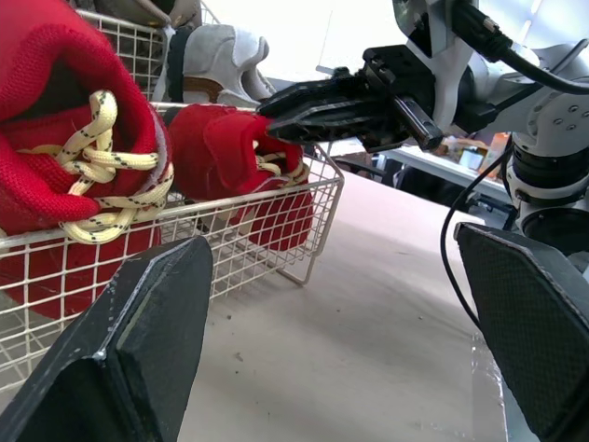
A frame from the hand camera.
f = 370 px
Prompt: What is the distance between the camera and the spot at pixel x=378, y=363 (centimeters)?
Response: 26.7 centimeters

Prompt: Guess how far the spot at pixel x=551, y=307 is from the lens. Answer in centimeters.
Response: 6.3 centimeters

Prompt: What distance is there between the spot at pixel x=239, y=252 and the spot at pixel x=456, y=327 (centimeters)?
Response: 21.0 centimeters

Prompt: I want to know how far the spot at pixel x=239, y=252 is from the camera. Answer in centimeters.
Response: 33.7 centimeters

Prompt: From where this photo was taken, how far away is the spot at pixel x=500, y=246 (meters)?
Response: 0.078 meters

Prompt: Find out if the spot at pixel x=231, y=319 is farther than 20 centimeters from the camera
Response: yes

